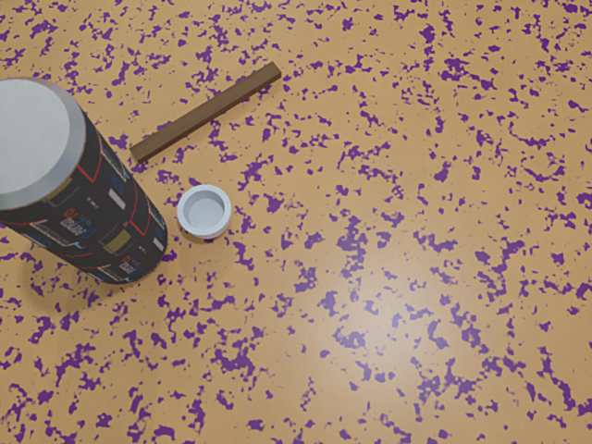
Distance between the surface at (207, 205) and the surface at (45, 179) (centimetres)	13.9 cm
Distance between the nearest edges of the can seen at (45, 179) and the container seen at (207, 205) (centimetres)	0.9 cm
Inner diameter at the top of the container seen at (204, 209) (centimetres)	2.4 cm
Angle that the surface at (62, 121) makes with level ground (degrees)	0°
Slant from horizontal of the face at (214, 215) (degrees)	0°
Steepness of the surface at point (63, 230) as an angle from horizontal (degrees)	90°
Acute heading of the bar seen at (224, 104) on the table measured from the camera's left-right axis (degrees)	36°
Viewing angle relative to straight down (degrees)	18°
